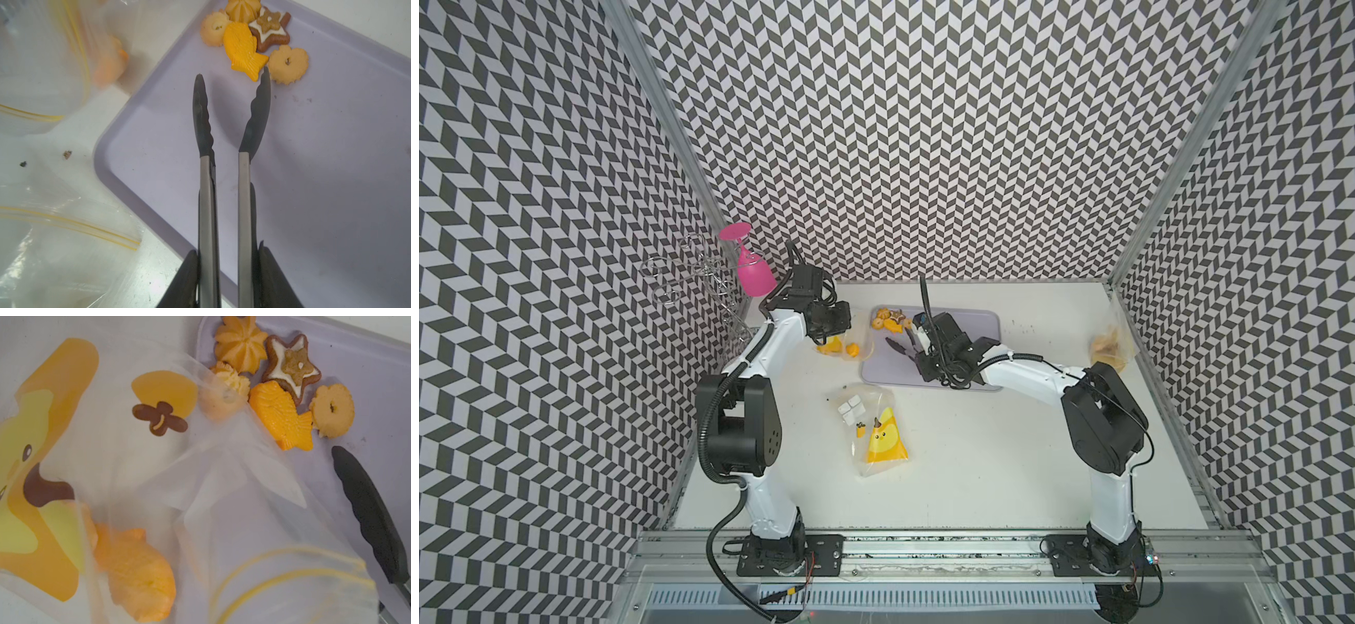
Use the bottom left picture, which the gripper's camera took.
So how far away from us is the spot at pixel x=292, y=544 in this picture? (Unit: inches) 4.0in
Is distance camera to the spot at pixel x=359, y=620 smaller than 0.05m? no
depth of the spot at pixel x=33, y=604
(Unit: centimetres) 20.8cm
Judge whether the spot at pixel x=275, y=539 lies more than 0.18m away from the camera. no
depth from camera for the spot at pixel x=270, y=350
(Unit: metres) 0.268m
